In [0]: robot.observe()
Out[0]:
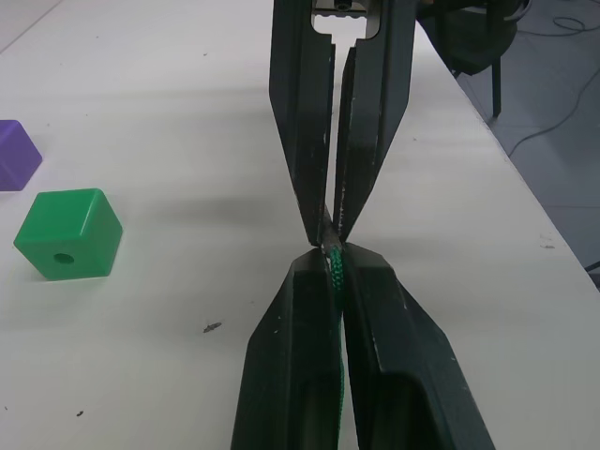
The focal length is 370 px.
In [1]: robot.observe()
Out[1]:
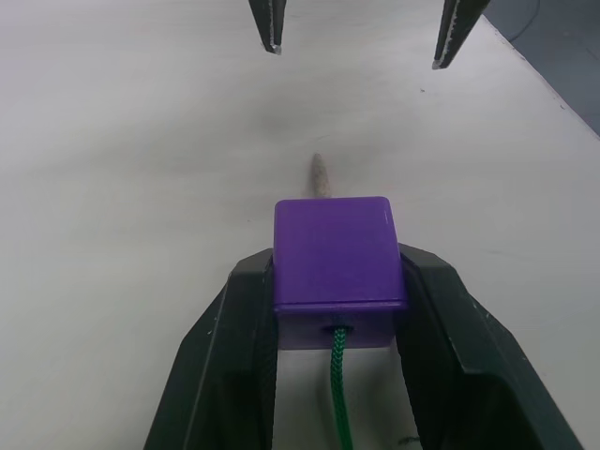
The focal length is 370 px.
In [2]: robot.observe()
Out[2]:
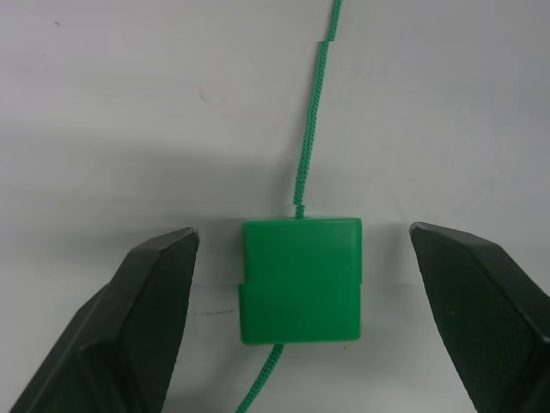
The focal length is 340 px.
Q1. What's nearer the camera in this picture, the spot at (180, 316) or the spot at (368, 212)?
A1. The spot at (180, 316)

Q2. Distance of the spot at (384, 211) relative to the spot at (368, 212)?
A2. 0.6 centimetres

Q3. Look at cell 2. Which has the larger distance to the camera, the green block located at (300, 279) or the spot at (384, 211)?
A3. The spot at (384, 211)

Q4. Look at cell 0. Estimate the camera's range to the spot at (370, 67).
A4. 9.0 centimetres

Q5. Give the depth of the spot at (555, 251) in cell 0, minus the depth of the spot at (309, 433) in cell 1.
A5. 8.9 centimetres

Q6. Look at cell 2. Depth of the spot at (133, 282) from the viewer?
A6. 6.5 centimetres

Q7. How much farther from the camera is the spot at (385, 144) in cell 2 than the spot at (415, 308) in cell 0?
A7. 4.8 centimetres

